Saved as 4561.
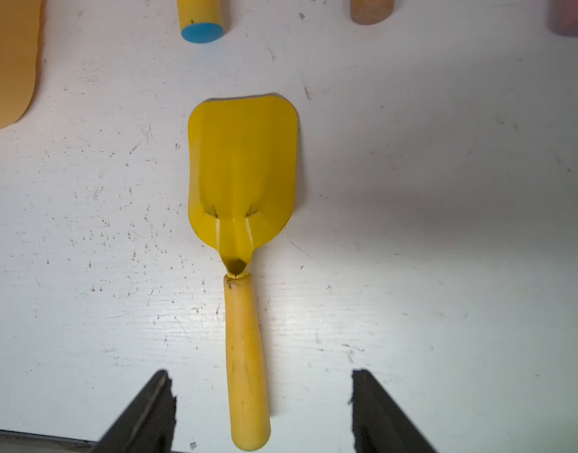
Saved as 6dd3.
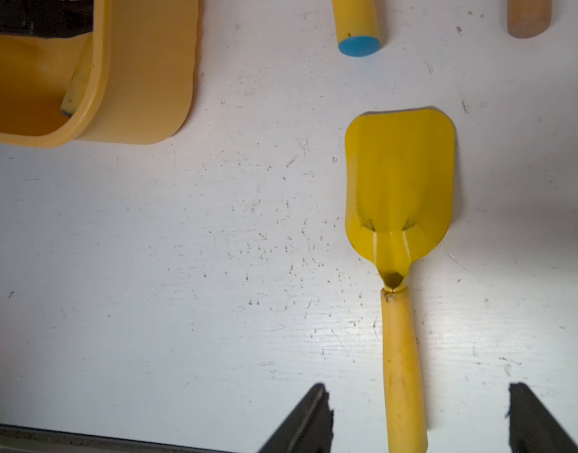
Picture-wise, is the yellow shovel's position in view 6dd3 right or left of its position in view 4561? Right.
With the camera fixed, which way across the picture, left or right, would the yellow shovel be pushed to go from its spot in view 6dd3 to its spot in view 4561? Left.
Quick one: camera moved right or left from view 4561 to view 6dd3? Left.
